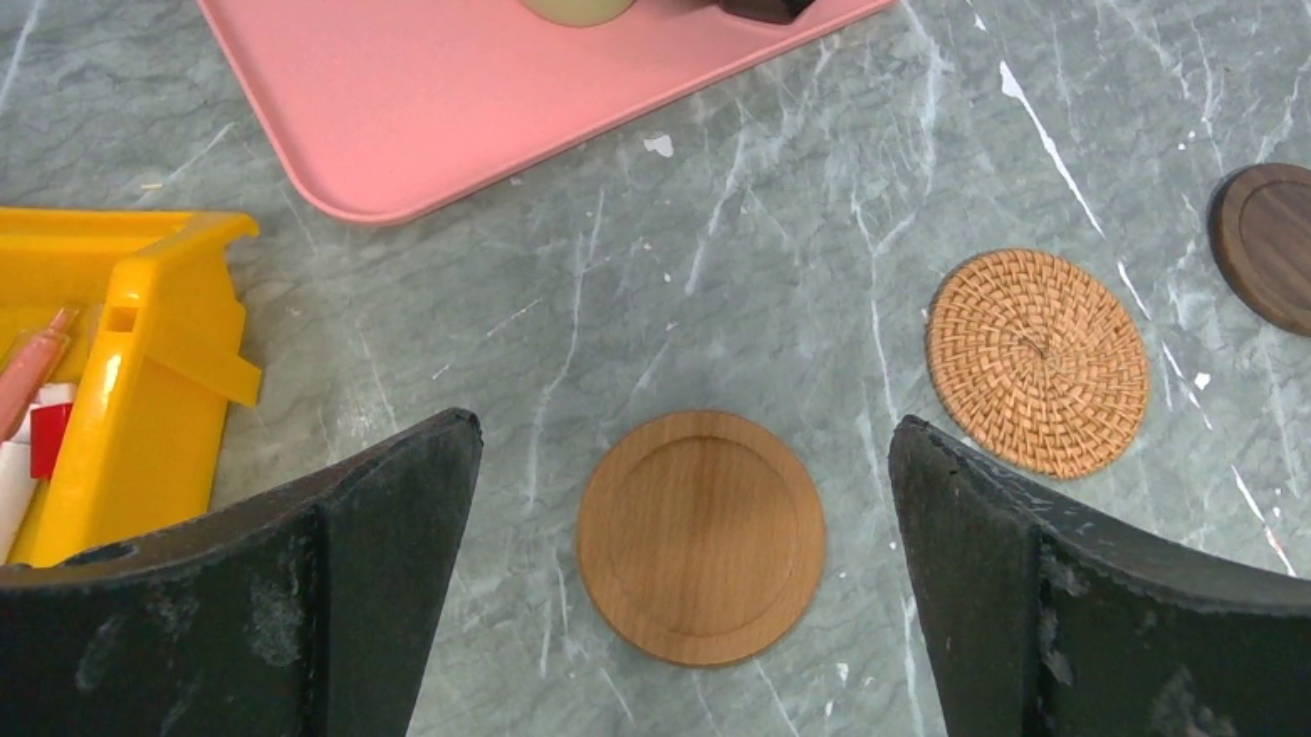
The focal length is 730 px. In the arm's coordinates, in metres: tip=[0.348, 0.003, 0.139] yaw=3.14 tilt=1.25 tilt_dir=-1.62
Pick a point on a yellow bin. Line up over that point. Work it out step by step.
Yellow bin: at (135, 368)
Spot straight below the gripper: (653, 503)
Error right in the picture ≈ -0.139 m
Error up in the picture ≈ 0.021 m
Picture right, in the arm's axes = (cos(yaw), sin(yaw)) = (cos(3.14), sin(3.14)) = (-1.000, 0.002)
Picture up, in the arm's axes = (-sin(yaw), cos(yaw)) = (-0.002, -1.000)
Move = error right × picture right + error up × picture up = -0.139 × (-1.000, 0.002) + 0.021 × (-0.002, -1.000) = (0.139, -0.021) m
Goal = tip + move = (0.348, 0.003) + (0.139, -0.021) = (0.487, -0.018) m
Length of the move = √(0.139² + (-0.021)²) = 0.141 m
Already lined up (within 0.02 m)? 0.141 ≥ 0.02, so no
